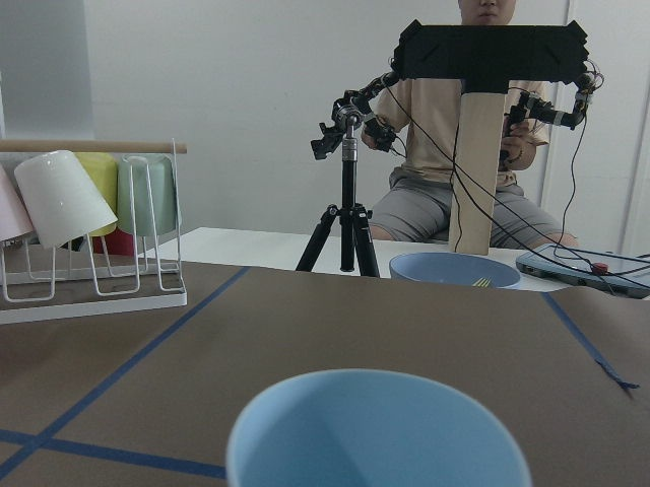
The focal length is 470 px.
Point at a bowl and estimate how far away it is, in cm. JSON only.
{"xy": [448, 268], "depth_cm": 80.5}
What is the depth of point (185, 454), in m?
0.291
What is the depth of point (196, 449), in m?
0.295
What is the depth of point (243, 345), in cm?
43.6
